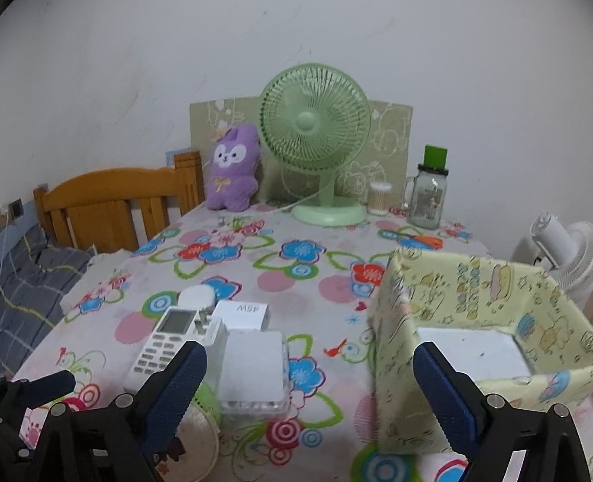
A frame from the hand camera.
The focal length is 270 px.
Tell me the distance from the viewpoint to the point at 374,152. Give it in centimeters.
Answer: 63.9cm.
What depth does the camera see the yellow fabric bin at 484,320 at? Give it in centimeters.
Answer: 23.3cm.
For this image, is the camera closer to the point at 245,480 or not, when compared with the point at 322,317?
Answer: Yes.
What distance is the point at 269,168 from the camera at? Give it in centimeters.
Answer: 69.3cm.
